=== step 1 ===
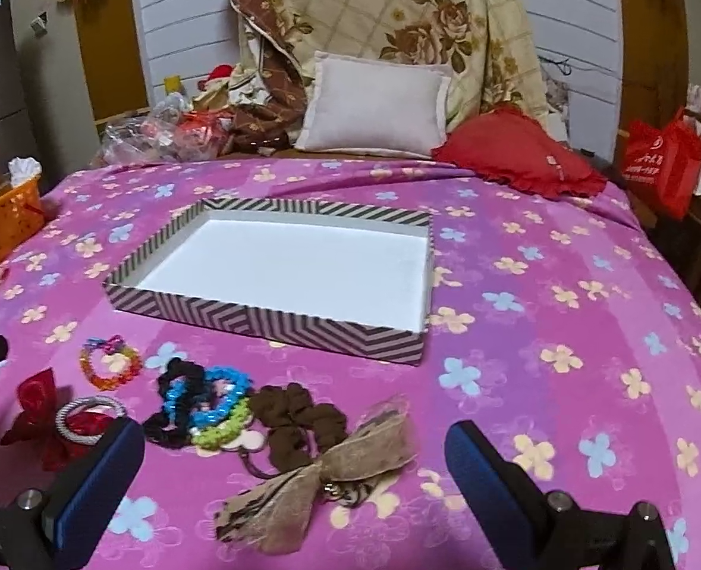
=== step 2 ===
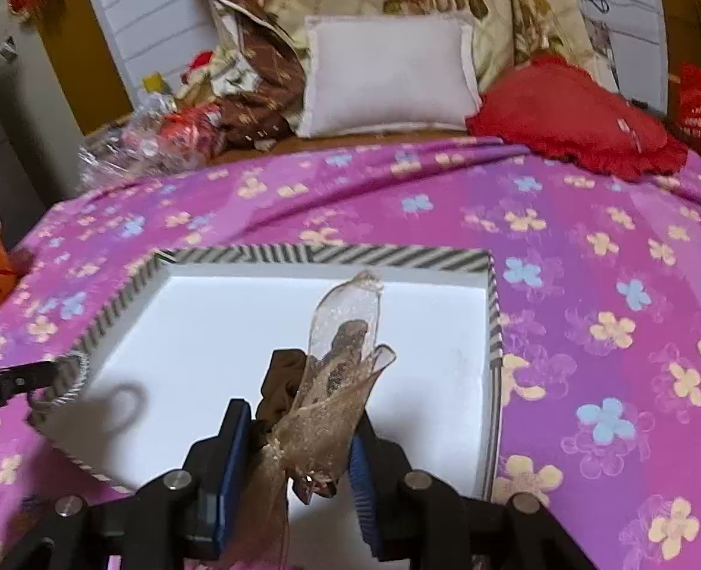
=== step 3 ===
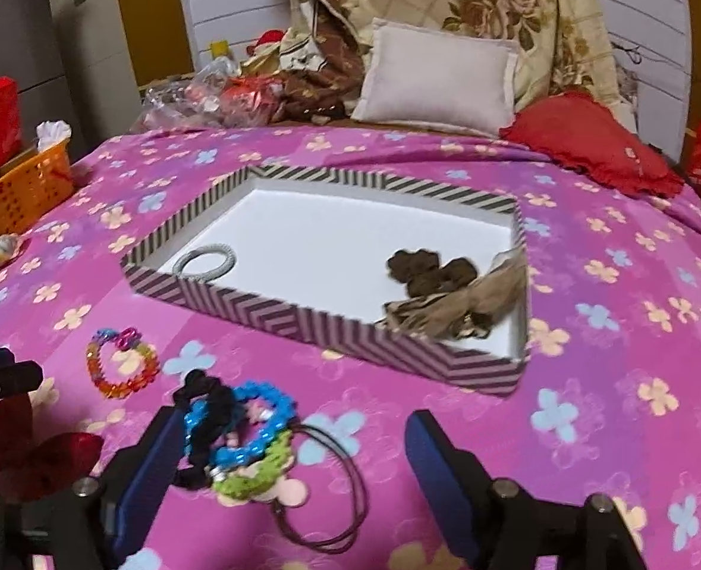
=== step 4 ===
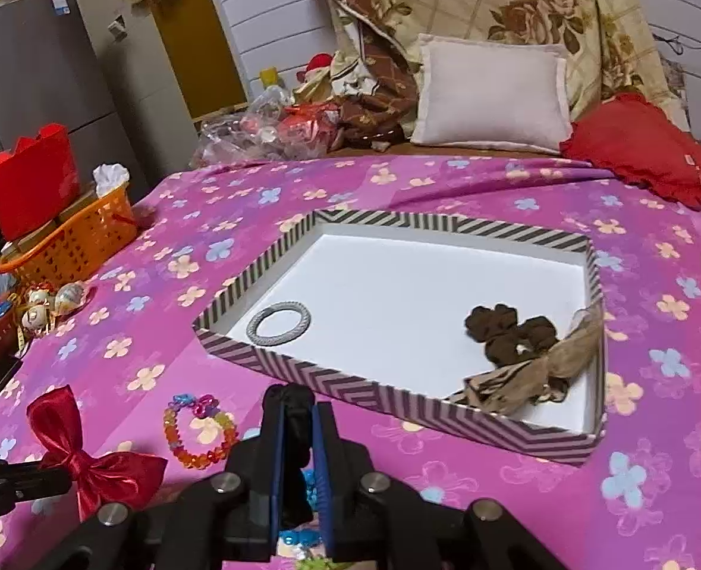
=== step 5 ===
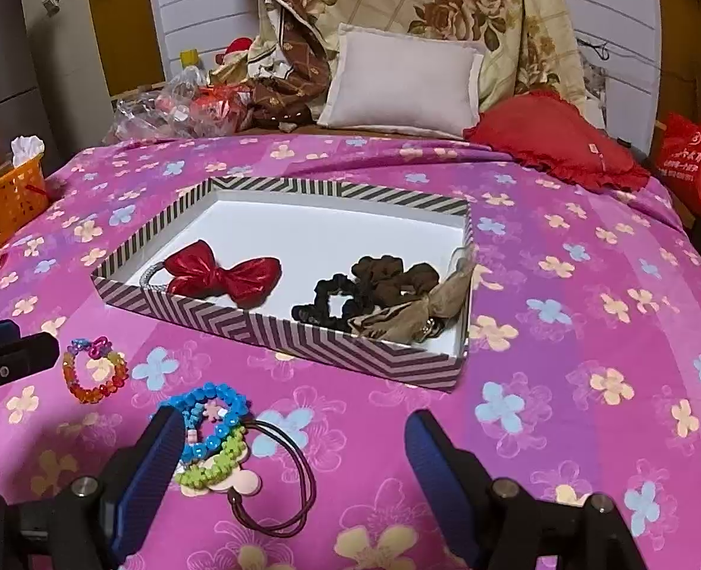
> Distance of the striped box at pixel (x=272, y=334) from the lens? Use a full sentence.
From where the picture was taken, the striped box at pixel (x=272, y=334) is about 245 millimeters away.
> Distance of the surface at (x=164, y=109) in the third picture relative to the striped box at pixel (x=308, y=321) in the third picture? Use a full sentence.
The direct distance between the striped box at pixel (x=308, y=321) in the third picture and the surface at (x=164, y=109) in the third picture works out to 908 millimeters.
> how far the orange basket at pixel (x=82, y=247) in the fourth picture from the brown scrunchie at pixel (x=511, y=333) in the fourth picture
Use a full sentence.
The 3D distance between the orange basket at pixel (x=82, y=247) in the fourth picture and the brown scrunchie at pixel (x=511, y=333) in the fourth picture comes to 695 millimeters.
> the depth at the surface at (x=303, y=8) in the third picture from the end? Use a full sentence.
From where the picture was taken, the surface at (x=303, y=8) in the third picture from the end is about 802 millimeters away.
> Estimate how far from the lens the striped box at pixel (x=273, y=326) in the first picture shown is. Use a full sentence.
From the lens, the striped box at pixel (x=273, y=326) in the first picture shown is about 297 millimeters away.
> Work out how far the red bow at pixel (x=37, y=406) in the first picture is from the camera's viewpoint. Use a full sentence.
The range from the camera to the red bow at pixel (x=37, y=406) in the first picture is 203 millimeters.
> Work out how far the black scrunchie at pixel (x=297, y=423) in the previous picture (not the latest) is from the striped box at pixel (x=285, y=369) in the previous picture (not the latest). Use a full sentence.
The estimated distance from the striped box at pixel (x=285, y=369) in the previous picture (not the latest) to the black scrunchie at pixel (x=297, y=423) in the previous picture (not the latest) is 152 millimeters.
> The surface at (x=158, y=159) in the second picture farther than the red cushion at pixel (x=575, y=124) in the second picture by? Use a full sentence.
The additional distance from the camera to the surface at (x=158, y=159) in the second picture, beyond the red cushion at pixel (x=575, y=124) in the second picture, is 352 millimeters.
